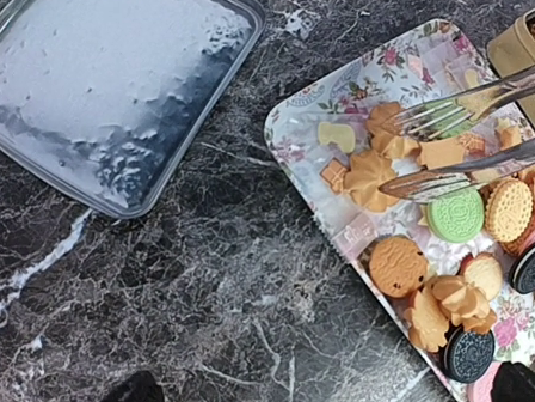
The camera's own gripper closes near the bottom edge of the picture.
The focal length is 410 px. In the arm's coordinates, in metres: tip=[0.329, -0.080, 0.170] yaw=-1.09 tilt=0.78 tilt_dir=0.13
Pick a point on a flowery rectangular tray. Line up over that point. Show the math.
Flowery rectangular tray: at (431, 61)
Going straight down, the gripper lands at: (246, 340)
Offset right in the picture ≈ 0.142 m
Offset up in the picture ≈ 0.212 m
Picture right, in the arm's axes = (cos(yaw), sin(yaw)) = (cos(-1.09), sin(-1.09)) = (0.462, -0.887)
Picture up, in the arm's axes = (-sin(yaw), cos(yaw)) = (0.887, 0.462)
Move = offset right × picture right + offset up × picture up = 0.142 × (0.462, -0.887) + 0.212 × (0.887, 0.462) = (0.254, -0.028) m
Goal = tip + move = (0.329, -0.080) + (0.254, -0.028) = (0.583, -0.108) m
Length of the move = √(0.254² + (-0.028)²) = 0.256 m
Lined up before the move (within 0.02 m)? 0.256 ≥ 0.02, so no
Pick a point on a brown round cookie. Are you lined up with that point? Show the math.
Brown round cookie: at (397, 265)
Going straight down, the gripper lands at: (246, 340)
Offset right in the picture ≈ 0.096 m
Offset up in the picture ≈ 0.047 m
Picture right, in the arm's axes = (cos(yaw), sin(yaw)) = (cos(-1.09), sin(-1.09)) = (0.462, -0.887)
Picture up, in the arm's axes = (-sin(yaw), cos(yaw)) = (0.887, 0.462)
Move = offset right × picture right + offset up × picture up = 0.096 × (0.462, -0.887) + 0.047 × (0.887, 0.462) = (0.086, -0.063) m
Goal = tip + move = (0.329, -0.080) + (0.086, -0.063) = (0.415, -0.143) m
Length of the move = √(0.086² + (-0.063)²) = 0.107 m
Lined up (within 0.02 m)? 0.107 ≥ 0.02, so no
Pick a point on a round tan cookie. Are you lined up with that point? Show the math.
Round tan cookie: at (508, 208)
Going straight down, the gripper lands at: (246, 340)
Offset right in the picture ≈ 0.178 m
Offset up in the picture ≈ 0.083 m
Picture right, in the arm's axes = (cos(yaw), sin(yaw)) = (cos(-1.09), sin(-1.09)) = (0.462, -0.887)
Picture up, in the arm's axes = (-sin(yaw), cos(yaw)) = (0.887, 0.462)
Move = offset right × picture right + offset up × picture up = 0.178 × (0.462, -0.887) + 0.083 × (0.887, 0.462) = (0.156, -0.120) m
Goal = tip + move = (0.329, -0.080) + (0.156, -0.120) = (0.485, -0.200) m
Length of the move = √(0.156² + (-0.120)²) = 0.197 m
Lined up (within 0.02 m)? 0.197 ≥ 0.02, so no
